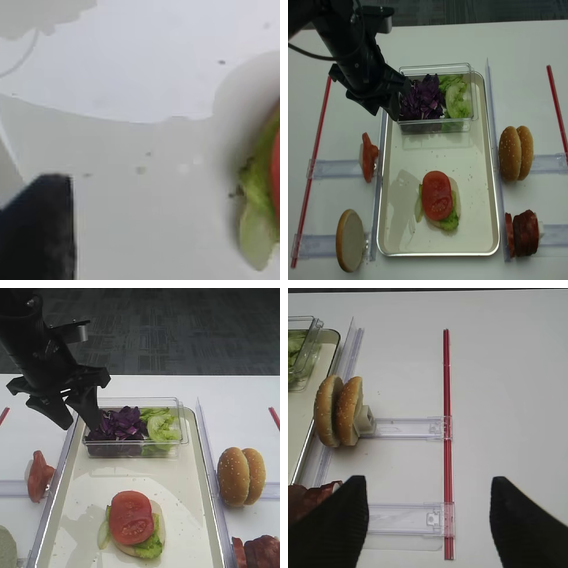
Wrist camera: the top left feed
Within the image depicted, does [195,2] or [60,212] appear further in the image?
[195,2]

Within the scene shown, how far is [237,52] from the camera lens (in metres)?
0.260

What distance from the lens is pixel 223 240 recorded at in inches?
11.43

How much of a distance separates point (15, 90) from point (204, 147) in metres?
0.080

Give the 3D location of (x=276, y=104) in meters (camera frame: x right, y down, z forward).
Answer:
(0.058, -0.015, 0.272)

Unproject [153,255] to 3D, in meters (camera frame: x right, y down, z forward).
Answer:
(0.006, 0.048, 0.285)

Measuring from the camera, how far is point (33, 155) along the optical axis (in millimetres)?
255

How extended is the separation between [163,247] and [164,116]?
0.059 meters

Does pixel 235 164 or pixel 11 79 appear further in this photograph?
pixel 235 164

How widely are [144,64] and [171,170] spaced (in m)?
0.047

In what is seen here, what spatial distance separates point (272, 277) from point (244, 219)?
0.044 m

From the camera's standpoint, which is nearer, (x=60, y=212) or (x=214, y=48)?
(x=60, y=212)

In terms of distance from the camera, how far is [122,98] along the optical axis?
0.838ft

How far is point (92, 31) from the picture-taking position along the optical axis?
0.243m

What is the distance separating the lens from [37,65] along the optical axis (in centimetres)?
24.3

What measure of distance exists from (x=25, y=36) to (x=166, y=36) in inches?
2.07

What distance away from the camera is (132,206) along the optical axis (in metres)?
0.273

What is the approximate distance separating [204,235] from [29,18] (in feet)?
0.393

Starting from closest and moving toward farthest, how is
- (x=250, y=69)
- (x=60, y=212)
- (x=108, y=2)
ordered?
(x=60, y=212)
(x=108, y=2)
(x=250, y=69)

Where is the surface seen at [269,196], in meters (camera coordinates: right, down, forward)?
(0.052, 0.023, 0.261)

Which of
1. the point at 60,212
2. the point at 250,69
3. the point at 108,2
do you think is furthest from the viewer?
the point at 250,69

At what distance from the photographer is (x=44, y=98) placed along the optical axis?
24.8cm

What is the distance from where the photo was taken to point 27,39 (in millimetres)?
239
